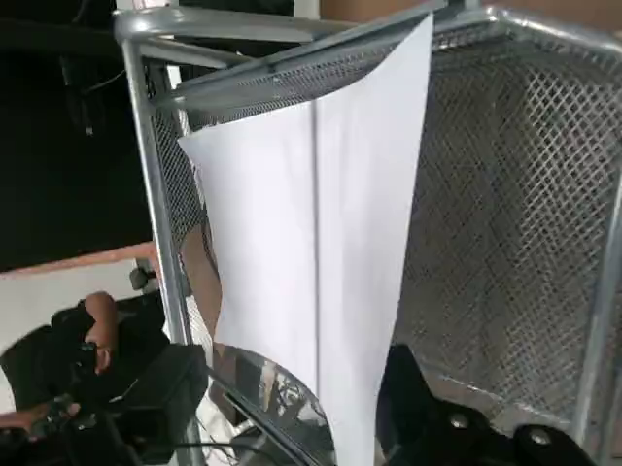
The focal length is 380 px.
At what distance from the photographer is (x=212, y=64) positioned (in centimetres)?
22.3

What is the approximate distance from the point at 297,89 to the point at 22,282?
2.584 meters

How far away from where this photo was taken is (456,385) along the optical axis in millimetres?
376

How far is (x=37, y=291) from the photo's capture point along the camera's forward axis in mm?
2202

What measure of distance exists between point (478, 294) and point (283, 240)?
18.7cm

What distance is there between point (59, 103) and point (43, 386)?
1261mm

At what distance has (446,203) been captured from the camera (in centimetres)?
33.2

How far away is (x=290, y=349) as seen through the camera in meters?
0.317

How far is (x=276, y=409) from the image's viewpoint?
0.318 meters

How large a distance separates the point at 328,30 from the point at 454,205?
0.666 feet

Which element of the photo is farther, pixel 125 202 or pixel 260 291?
pixel 125 202

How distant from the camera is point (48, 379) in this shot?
135.0 cm

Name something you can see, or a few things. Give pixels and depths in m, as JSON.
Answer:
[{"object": "paper", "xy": [312, 243], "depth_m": 0.262}]

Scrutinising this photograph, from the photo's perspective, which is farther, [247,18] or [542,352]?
[542,352]

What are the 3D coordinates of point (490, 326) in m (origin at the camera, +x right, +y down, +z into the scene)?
(0.160, 0.081, 0.338)

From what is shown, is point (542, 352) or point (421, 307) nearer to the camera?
point (542, 352)

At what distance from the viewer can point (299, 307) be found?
0.956 feet

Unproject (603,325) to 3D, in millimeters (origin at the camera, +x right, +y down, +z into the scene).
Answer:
(112, 34, 144)
